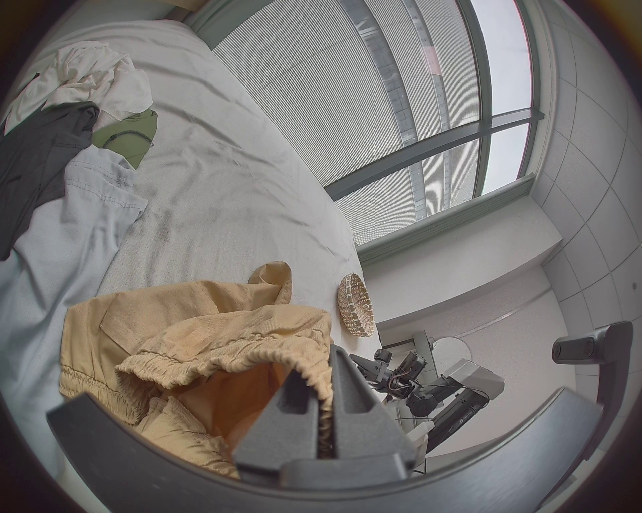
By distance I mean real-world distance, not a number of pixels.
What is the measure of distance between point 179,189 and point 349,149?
1313 millimetres

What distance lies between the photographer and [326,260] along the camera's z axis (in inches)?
29.03

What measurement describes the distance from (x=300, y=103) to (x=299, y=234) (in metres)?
0.967

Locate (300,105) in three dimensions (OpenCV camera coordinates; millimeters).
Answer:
(-135, -987, 905)

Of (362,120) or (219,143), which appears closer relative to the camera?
(219,143)

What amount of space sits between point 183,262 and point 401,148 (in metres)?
1.643

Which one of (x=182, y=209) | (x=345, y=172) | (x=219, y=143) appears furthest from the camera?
(x=345, y=172)

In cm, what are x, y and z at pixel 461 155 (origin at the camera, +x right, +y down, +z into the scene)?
(132.5, -95.6, 119.6)

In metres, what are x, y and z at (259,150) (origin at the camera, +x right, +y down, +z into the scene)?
(-0.221, -0.386, 0.551)

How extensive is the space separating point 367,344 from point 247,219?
787mm

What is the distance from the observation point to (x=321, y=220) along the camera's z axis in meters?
0.896

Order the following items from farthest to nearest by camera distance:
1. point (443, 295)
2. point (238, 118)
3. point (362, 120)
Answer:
point (443, 295), point (362, 120), point (238, 118)

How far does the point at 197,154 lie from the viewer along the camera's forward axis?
29.2cm

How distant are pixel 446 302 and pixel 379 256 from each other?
3.158 feet

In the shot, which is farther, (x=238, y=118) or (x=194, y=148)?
(x=238, y=118)

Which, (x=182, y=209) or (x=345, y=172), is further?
(x=345, y=172)

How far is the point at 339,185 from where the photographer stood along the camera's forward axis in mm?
1438

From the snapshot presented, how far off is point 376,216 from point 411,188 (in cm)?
45.9

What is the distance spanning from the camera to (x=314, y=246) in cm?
68.0

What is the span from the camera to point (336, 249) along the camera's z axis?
923mm

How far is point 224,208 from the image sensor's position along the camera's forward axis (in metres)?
0.328

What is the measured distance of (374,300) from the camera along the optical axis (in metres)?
2.010

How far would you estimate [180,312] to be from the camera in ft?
0.543
